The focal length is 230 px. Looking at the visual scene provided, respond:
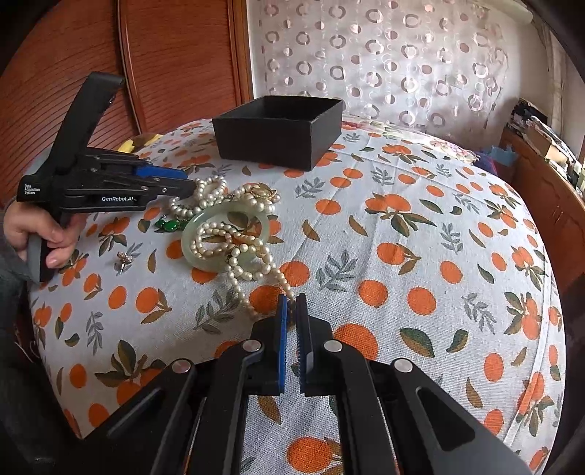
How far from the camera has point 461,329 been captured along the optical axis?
0.353 feet

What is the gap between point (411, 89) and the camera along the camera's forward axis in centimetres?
136.1

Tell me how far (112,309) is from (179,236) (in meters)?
0.085

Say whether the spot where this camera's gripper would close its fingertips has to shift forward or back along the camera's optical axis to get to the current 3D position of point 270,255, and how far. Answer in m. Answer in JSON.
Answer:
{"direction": "forward", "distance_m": 0.020}

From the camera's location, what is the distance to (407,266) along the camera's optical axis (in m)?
0.144

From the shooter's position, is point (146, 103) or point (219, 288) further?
point (146, 103)

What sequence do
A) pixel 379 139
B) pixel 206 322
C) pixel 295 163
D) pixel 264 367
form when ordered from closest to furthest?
pixel 264 367 < pixel 206 322 < pixel 295 163 < pixel 379 139

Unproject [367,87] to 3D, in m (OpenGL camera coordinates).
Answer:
(0.671, 1.399, -1.532)

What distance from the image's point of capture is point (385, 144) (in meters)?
0.279

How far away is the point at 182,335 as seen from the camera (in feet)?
0.386

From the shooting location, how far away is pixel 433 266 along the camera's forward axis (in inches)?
5.60

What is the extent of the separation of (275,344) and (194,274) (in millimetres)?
92

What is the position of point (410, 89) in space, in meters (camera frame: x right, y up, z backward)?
(1.012, 1.338, -1.370)

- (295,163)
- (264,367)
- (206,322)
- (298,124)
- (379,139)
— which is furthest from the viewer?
(379,139)

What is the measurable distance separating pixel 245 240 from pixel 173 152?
0.266 meters

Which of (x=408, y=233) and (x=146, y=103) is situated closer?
(x=408, y=233)

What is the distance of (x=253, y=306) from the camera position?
0.429 ft

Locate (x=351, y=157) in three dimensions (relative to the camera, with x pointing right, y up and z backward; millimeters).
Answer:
(73, 109, -252)

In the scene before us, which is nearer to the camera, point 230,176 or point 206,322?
point 206,322

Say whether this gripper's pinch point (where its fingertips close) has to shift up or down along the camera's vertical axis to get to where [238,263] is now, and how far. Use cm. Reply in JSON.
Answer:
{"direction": "up", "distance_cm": 2.5}

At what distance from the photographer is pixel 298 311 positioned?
0.340 feet

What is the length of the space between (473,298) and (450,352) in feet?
0.161

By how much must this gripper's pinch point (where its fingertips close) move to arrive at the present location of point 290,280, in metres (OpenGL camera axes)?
(-0.002, 0.015, -0.013)

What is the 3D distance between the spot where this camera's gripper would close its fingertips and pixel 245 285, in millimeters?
34

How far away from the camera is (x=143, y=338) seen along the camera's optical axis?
115mm

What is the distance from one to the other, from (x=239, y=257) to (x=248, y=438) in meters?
0.113

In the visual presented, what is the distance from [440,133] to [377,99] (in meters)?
0.651
